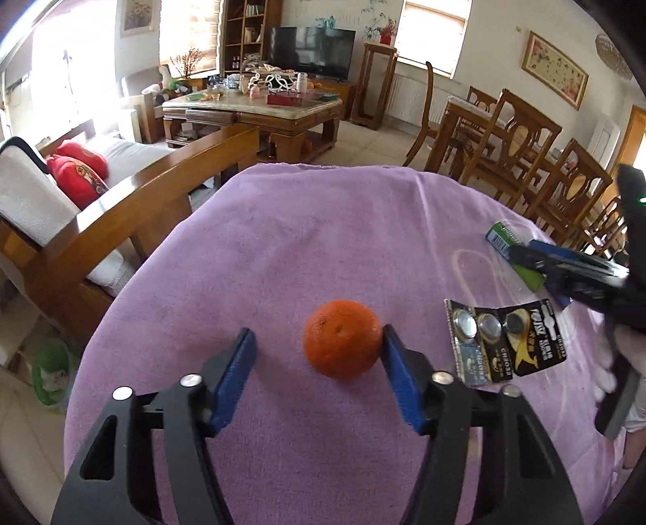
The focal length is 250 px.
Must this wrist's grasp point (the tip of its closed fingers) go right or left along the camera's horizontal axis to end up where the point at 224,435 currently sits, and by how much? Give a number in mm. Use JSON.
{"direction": "left", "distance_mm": 43}

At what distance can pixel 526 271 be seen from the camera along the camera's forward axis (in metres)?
0.190

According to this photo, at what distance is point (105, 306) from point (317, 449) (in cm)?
79.6

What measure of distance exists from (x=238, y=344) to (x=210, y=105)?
6.456 feet

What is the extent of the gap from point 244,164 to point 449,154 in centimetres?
246.4

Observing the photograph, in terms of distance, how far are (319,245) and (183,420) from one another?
0.147m

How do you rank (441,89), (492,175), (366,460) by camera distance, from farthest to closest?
(441,89) > (492,175) > (366,460)

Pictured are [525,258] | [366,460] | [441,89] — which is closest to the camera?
[366,460]

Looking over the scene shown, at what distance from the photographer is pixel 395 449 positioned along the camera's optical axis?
0.098 m

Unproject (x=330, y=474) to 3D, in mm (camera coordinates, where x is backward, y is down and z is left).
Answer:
(-87, 95, -6)

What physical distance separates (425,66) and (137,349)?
3633 mm

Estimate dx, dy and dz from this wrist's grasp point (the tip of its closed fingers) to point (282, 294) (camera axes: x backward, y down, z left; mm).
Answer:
(-21, -20, 22)

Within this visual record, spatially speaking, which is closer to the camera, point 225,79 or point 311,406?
point 311,406

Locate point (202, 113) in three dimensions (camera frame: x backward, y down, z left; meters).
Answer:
(-1.476, -1.187, 0.880)

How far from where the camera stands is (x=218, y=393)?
71mm

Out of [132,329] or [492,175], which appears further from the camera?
[492,175]

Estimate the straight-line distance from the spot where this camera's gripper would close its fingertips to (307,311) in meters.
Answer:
0.020

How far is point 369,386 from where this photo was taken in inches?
4.71

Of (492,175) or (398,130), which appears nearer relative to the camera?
(492,175)

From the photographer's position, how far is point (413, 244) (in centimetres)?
20.0

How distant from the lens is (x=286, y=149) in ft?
4.833

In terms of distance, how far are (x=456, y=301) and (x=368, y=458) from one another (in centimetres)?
13.0

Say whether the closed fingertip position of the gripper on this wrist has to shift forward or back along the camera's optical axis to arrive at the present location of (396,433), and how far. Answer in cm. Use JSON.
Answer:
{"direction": "back", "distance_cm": 2.8}

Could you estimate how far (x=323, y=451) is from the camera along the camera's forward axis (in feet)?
0.311

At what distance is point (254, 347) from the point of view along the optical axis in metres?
0.119

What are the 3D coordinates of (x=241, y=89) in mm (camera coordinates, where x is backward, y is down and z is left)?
(-1646, -1525, 649)

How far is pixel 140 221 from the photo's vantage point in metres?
0.510
